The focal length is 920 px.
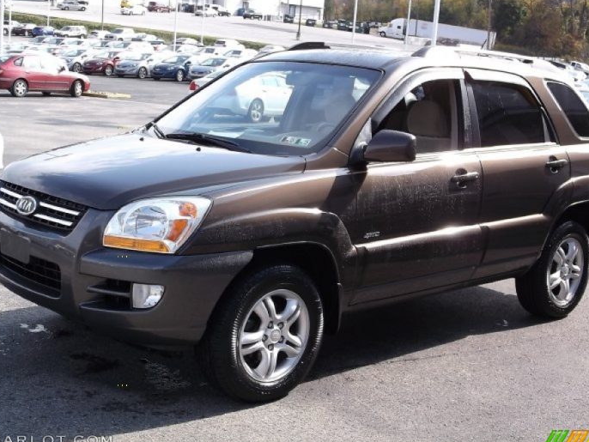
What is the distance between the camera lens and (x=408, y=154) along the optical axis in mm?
5016

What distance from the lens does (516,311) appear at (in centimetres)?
725

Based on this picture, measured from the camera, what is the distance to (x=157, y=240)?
14.4 feet

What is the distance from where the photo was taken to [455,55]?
238 inches

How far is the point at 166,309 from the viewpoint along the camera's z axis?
172 inches

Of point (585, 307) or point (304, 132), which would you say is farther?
point (585, 307)

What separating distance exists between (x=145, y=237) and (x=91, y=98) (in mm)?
31183

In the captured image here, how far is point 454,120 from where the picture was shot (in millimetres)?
5883

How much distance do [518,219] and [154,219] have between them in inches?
110

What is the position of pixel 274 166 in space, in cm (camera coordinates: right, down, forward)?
(-11, -29, 491)

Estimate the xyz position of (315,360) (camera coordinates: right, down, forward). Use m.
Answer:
(0.12, 0.81, 5.36)

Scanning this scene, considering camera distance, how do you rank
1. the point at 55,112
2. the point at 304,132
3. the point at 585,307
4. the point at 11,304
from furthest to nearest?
the point at 55,112 → the point at 585,307 → the point at 11,304 → the point at 304,132

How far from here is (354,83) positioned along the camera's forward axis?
5507mm

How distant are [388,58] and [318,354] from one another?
1.87 m

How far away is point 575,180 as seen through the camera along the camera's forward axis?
21.8 ft

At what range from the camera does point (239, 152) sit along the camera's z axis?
5144mm

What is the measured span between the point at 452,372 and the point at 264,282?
1.59 meters

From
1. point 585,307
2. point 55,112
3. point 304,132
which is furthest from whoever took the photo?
point 55,112

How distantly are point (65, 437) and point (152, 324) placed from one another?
25.4 inches

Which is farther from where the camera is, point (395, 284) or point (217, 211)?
point (395, 284)

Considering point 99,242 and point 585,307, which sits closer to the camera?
point 99,242

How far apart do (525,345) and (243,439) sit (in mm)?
2702

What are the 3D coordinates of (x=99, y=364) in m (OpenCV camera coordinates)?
(-1.11, 0.81, 5.20)
